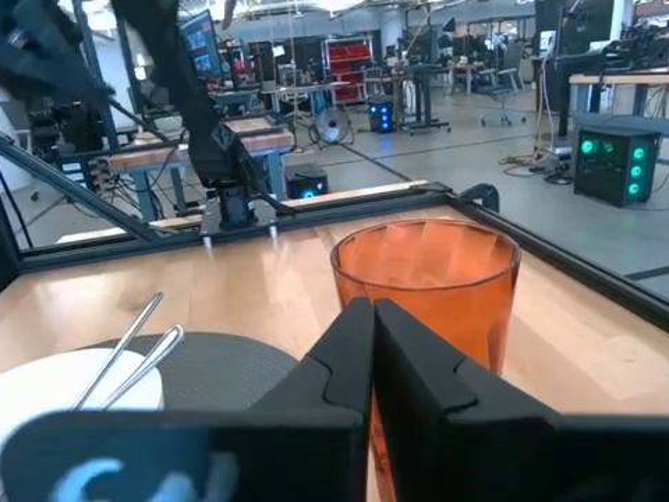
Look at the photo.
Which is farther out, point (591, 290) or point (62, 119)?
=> point (62, 119)
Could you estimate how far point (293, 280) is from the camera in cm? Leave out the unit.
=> 62.1
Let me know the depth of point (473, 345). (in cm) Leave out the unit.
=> 18.1
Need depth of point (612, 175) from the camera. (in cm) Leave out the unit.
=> 296.8
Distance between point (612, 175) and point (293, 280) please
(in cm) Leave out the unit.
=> 306.4
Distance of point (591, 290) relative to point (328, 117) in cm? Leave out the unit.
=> 436.8
